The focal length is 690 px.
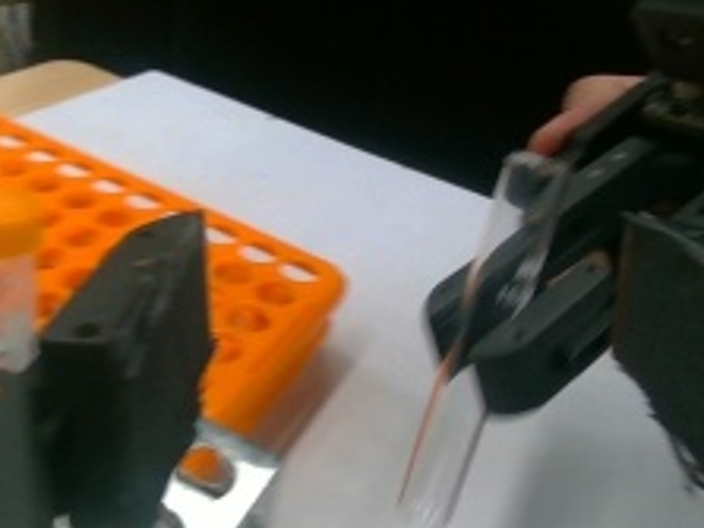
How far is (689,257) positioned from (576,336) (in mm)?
73

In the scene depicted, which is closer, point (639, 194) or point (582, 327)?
point (582, 327)

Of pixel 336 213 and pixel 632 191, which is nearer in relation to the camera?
pixel 632 191

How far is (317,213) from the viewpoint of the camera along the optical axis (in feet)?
1.508

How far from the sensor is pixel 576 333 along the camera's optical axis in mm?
161

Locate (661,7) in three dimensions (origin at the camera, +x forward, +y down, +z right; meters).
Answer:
(0.187, -0.071, 0.085)

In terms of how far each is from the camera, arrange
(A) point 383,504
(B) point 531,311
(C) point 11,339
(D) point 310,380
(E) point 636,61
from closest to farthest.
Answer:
(B) point 531,311 < (C) point 11,339 < (A) point 383,504 < (D) point 310,380 < (E) point 636,61

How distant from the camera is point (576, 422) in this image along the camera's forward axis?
0.342m

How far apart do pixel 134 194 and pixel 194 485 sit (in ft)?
0.652

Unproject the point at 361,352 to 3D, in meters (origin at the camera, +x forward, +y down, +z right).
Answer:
(0.355, 0.045, 0.005)

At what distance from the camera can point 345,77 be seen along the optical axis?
1.218 metres

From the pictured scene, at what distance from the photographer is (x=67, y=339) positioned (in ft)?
0.212

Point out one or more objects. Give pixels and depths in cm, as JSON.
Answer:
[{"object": "tube", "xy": [446, 450], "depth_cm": 16.7}]

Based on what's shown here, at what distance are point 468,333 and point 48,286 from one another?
188mm

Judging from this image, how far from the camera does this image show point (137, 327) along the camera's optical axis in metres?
0.070

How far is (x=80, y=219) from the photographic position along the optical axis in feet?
1.036

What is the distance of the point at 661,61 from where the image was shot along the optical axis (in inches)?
7.97

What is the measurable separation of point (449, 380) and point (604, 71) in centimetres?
95.2
